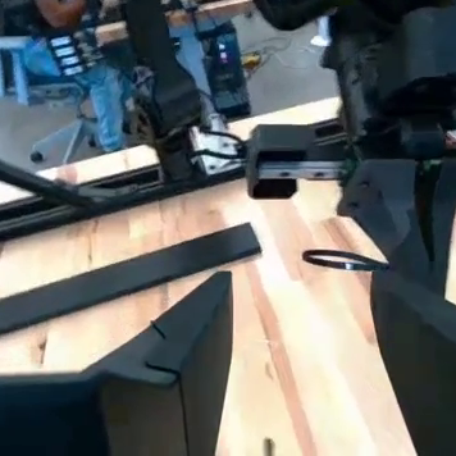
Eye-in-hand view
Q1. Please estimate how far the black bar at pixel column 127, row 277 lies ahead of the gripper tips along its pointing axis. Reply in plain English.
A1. Only counting the approach direction, the black bar at pixel column 127, row 277 is forward of the fingertip plane by 0.331 m.

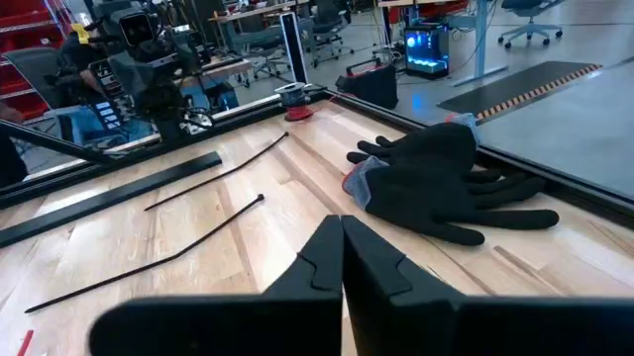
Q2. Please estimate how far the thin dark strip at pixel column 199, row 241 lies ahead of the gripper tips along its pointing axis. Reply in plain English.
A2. Only counting the approach direction, the thin dark strip at pixel column 199, row 241 is forward of the fingertip plane by 0.247 m.

